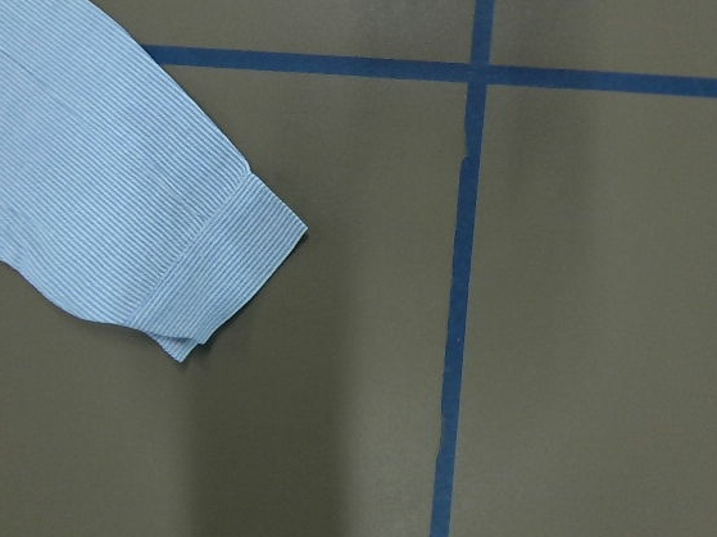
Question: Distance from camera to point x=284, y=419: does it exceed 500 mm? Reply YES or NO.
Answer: NO

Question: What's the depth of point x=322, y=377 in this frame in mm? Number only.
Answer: 326

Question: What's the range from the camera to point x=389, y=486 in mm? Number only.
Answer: 326

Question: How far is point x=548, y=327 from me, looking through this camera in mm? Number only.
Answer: 316

